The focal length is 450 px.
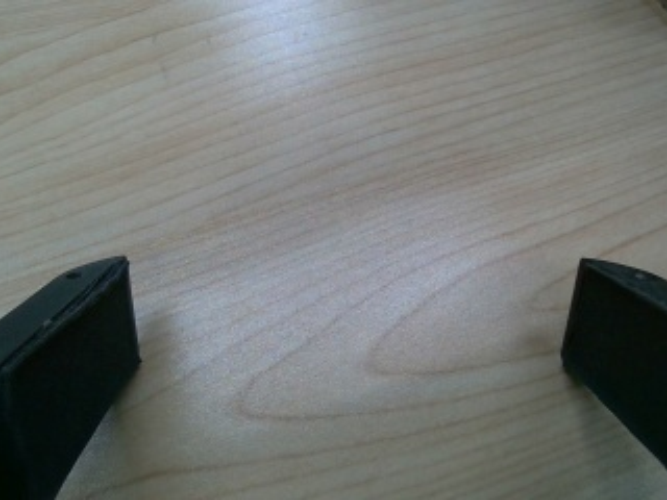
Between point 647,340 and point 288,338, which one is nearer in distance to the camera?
point 647,340

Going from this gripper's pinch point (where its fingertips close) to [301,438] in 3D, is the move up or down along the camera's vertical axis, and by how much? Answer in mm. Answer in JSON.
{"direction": "down", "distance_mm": 30}

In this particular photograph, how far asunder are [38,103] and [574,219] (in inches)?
5.85

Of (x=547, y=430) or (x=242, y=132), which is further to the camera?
(x=242, y=132)

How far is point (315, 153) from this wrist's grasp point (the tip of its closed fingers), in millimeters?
35

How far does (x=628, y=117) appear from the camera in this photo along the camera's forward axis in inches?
5.18

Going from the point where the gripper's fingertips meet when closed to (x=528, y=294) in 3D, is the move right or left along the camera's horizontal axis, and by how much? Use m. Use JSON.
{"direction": "right", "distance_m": 0.041}

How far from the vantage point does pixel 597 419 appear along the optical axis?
0.309 feet

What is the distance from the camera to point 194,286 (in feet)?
0.337

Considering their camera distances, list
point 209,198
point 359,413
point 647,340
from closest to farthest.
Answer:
point 647,340
point 359,413
point 209,198

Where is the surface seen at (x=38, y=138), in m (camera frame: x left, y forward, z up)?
(0.081, 0.119, 0.031)

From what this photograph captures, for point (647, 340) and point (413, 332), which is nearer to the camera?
point (647, 340)

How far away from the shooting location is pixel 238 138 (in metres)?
0.122

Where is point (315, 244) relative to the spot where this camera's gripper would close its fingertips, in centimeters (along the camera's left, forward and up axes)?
(0.8, -0.5, 0.9)

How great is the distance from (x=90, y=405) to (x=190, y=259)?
0.146ft

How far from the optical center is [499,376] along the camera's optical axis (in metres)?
0.097

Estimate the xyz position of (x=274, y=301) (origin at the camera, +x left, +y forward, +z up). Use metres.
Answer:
(0.014, 0.102, -0.012)

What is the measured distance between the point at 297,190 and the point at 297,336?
0.124 feet

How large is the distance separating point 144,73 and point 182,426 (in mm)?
100

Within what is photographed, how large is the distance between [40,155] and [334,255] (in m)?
0.084

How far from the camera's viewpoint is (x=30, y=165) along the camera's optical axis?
4.52 inches

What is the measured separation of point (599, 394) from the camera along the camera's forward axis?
0.280 feet

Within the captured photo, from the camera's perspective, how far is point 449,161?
4.80 inches

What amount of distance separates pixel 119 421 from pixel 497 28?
0.503ft

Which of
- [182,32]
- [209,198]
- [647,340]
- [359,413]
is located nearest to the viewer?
[647,340]

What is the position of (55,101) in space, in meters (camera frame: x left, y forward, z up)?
(0.080, 0.125, 0.043)

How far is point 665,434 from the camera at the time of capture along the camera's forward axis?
6.6 cm
